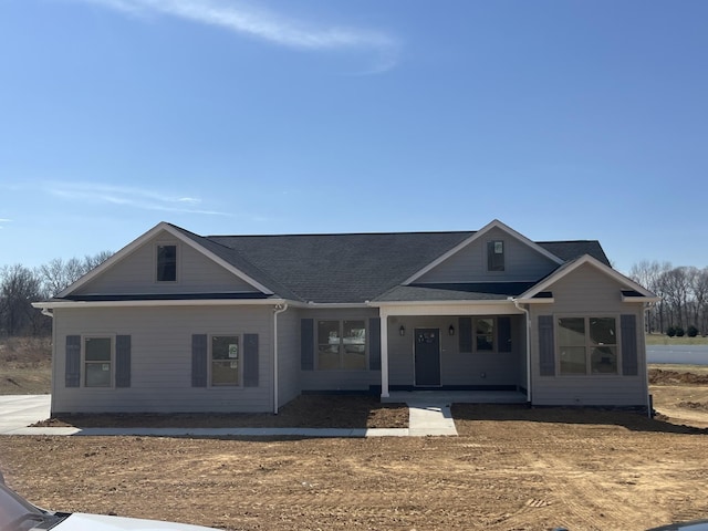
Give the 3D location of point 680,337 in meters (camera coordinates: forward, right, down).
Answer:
(59.47, 31.59, 7.00)

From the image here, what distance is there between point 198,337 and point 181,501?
8.56 metres

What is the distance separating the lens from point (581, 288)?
16531mm

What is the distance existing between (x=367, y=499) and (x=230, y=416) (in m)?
8.44

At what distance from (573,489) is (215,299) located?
1025cm

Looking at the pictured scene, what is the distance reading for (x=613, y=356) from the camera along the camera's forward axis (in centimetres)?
1650

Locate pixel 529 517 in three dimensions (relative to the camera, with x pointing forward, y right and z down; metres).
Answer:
(7.32, 2.09, 3.00)

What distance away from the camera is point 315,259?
2292 cm

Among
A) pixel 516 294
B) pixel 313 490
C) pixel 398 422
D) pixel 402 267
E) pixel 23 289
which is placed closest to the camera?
pixel 313 490

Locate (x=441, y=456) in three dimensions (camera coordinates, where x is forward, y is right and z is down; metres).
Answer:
(10.98, 1.57, 3.40)

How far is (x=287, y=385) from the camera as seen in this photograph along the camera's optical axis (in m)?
17.7

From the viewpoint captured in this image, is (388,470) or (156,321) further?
(156,321)

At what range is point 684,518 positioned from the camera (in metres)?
7.23

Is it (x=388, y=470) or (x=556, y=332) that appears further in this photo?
(x=556, y=332)

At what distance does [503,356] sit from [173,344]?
1024 centimetres

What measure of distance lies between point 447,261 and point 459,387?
416 cm

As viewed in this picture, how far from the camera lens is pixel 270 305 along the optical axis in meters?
16.1

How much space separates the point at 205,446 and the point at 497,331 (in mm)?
10809

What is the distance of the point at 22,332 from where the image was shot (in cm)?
6412

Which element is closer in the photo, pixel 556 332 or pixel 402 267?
pixel 556 332

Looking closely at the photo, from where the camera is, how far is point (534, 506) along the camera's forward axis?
780cm

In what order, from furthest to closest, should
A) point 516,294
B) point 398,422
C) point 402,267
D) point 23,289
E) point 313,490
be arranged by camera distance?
point 23,289 > point 402,267 > point 516,294 > point 398,422 > point 313,490

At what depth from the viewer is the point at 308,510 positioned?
7.63 meters
